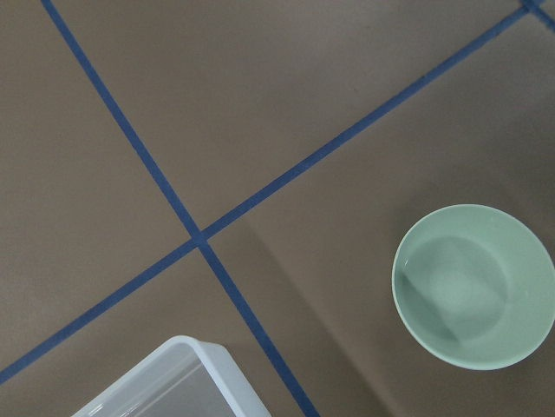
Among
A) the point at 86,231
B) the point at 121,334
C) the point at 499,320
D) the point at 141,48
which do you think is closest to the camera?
the point at 499,320

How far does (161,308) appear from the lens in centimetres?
35.5

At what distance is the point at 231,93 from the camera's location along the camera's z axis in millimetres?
404

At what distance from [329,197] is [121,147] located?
0.688ft

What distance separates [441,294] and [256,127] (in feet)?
0.741

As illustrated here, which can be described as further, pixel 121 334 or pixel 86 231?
pixel 86 231

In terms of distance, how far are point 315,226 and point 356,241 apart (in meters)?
0.039

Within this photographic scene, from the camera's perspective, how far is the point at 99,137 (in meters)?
0.402

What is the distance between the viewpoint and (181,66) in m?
0.416

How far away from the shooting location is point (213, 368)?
24.8 cm

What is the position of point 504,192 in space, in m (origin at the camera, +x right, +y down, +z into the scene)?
(0.201, -0.016, 0.359)

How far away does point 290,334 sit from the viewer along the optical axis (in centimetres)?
34.1

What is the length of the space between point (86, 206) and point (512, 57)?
43.5 cm

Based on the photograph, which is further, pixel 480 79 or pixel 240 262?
pixel 480 79

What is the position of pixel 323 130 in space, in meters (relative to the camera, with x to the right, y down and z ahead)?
(0.044, -0.077, 0.386)

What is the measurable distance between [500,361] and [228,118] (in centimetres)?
31.0

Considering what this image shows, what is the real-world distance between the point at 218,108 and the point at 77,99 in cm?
14.8

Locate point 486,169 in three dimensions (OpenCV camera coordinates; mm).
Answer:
(189, -37, 365)

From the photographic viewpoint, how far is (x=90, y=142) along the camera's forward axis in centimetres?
40.2

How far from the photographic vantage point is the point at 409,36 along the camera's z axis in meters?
0.405

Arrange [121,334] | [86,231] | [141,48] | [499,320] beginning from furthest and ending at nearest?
1. [141,48]
2. [86,231]
3. [121,334]
4. [499,320]

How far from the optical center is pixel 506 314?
12.93 inches

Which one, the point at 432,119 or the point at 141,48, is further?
the point at 141,48
